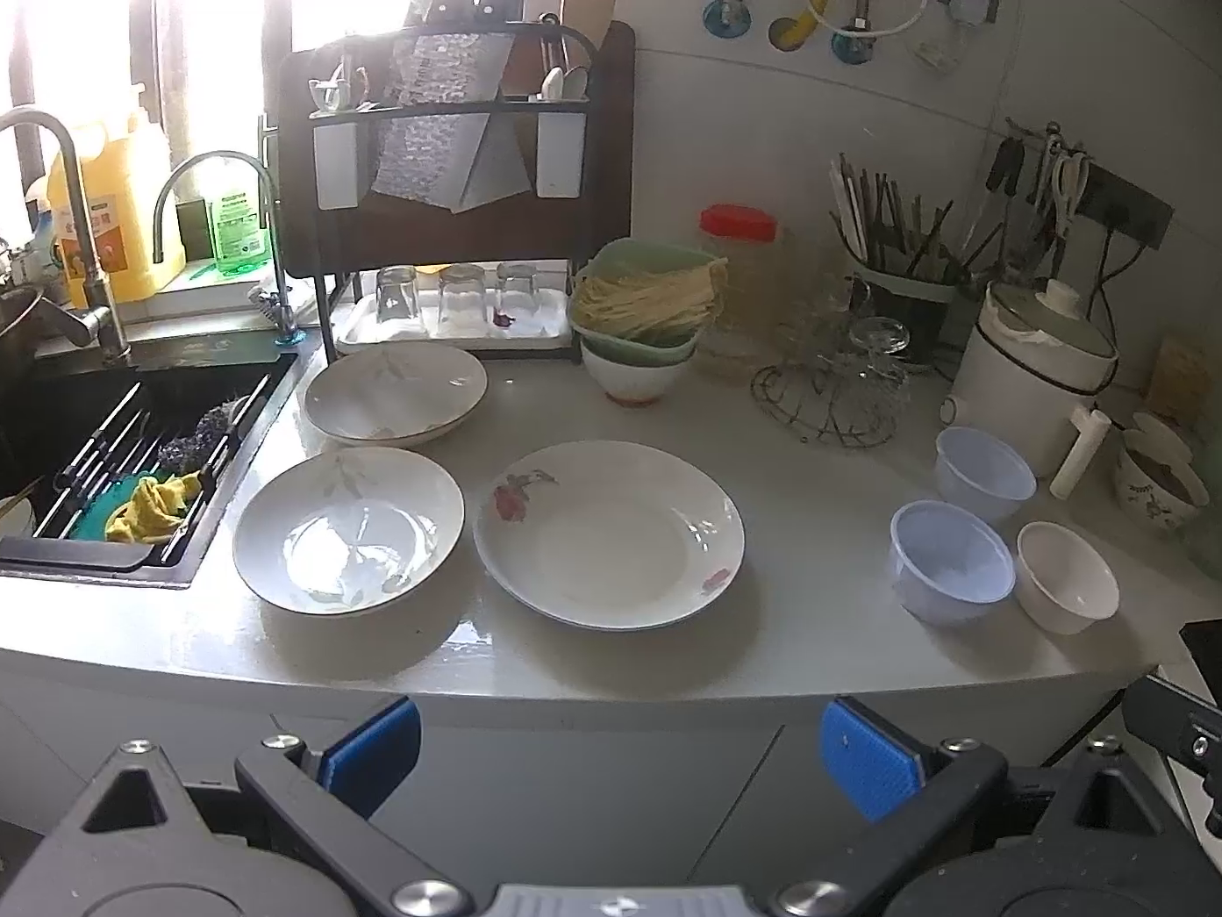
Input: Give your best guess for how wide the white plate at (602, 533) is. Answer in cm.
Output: around 19.9cm
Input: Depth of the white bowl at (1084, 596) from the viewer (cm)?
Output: around 51.0cm
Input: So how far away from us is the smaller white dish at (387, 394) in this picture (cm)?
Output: around 64.6cm
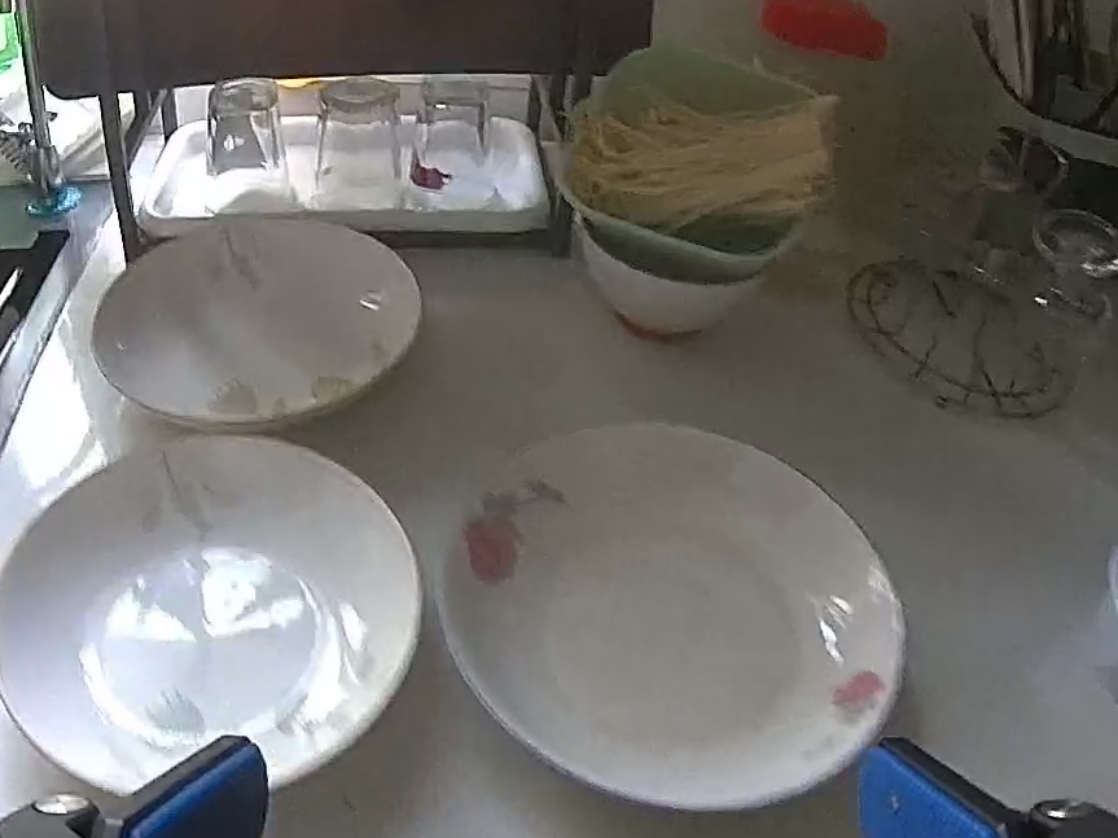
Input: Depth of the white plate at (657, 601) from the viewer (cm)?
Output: around 44.1cm
